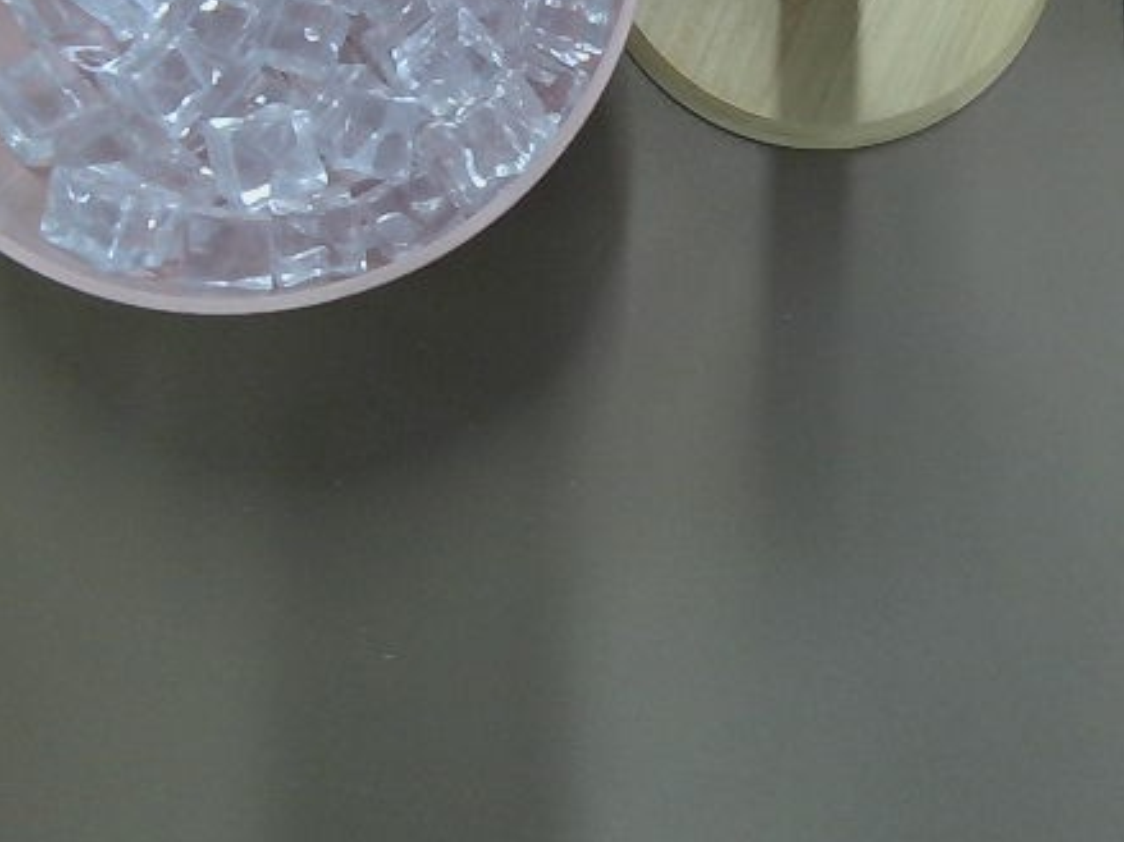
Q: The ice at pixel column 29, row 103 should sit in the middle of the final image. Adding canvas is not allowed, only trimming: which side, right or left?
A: right
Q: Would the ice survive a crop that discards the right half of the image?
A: yes
